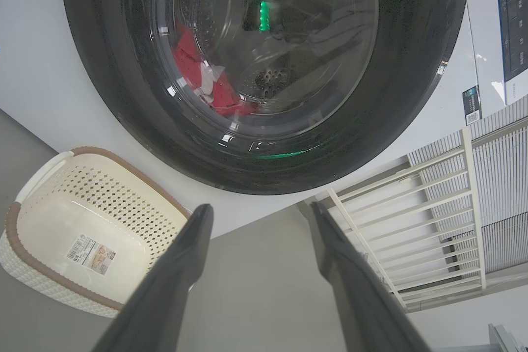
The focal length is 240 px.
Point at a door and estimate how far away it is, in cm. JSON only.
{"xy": [142, 122], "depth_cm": 37.5}
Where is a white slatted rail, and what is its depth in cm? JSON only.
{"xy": [423, 207], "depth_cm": 160.3}
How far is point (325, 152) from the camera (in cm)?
39.8
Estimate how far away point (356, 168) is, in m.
0.391
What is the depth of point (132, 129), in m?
0.382
